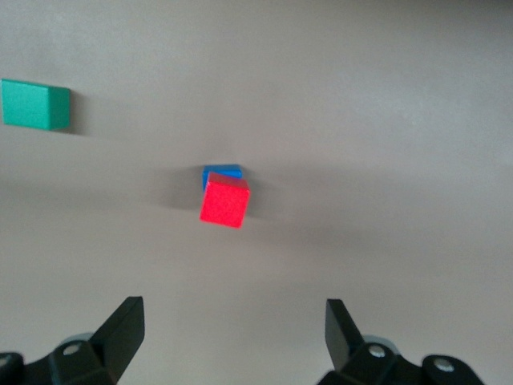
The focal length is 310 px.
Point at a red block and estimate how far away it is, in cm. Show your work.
Location: (224, 200)
Endpoints: (204, 196), (247, 206)
Apparent size = sqrt((247 - 204)**2 + (206 - 196)**2) = 44 px
True size ~ 5.1 cm
Depth = focal length * true size / apparent size = 310 * 5.1 / 44 = 35.9 cm
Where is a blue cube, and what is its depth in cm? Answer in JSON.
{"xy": [221, 172], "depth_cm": 40.4}
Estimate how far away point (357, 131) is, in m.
0.451
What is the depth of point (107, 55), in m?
0.386
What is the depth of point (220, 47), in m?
0.399
